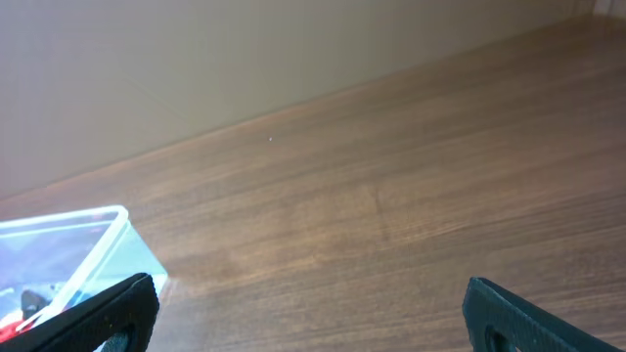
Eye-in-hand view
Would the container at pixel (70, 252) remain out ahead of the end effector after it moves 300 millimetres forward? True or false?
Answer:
False.
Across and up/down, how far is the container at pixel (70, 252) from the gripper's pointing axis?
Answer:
To line the gripper up with the container at pixel (70, 252) in its own frame, it should move 0.278 metres left and 0.162 metres down.
